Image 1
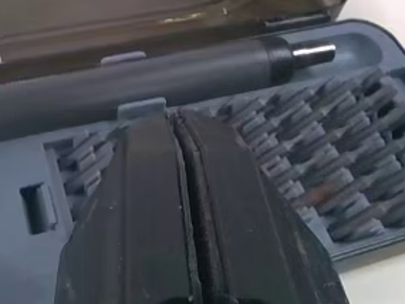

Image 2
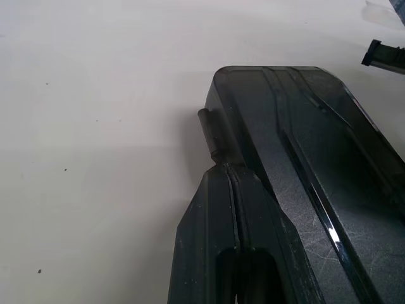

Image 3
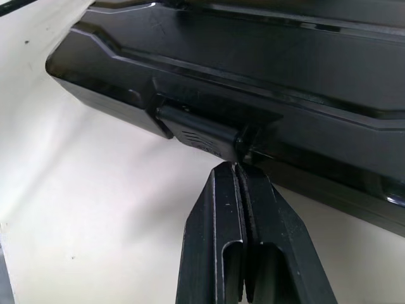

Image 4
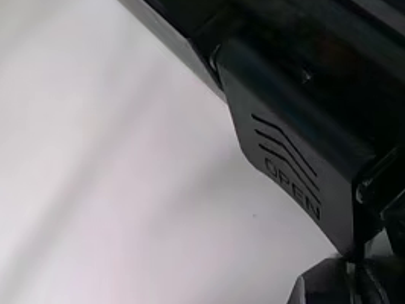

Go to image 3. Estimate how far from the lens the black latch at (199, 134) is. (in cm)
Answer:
Somewhere near 9.3 cm.
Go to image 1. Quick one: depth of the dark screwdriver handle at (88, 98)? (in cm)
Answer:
Around 16.7 cm.
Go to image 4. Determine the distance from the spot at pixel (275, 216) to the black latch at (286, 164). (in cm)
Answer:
I get 2.7 cm.
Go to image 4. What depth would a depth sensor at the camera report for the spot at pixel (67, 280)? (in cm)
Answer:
About 12.7 cm from the camera.
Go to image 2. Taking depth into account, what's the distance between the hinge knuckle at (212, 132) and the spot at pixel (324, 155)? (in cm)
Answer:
Around 4.7 cm, point to point.
